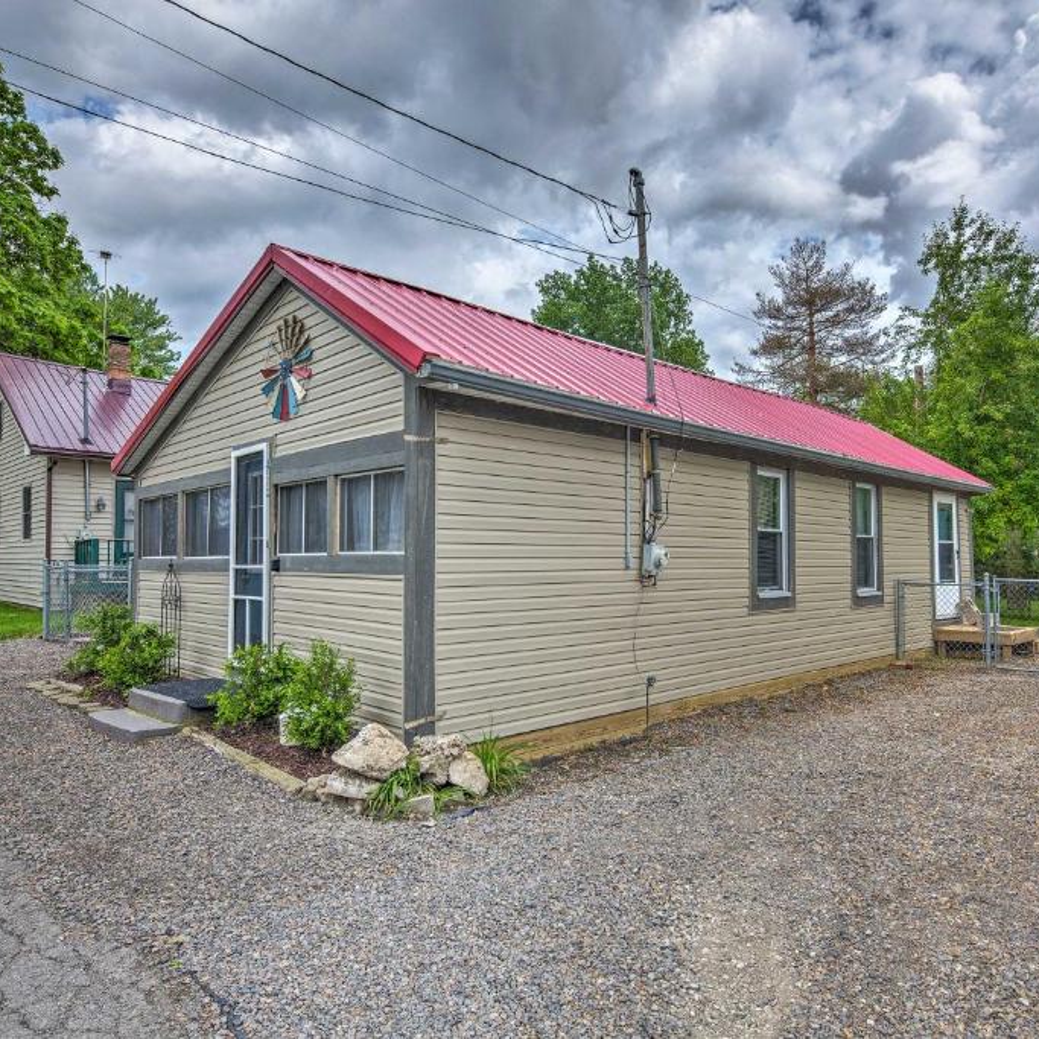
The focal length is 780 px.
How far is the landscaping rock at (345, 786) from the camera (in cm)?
510.2
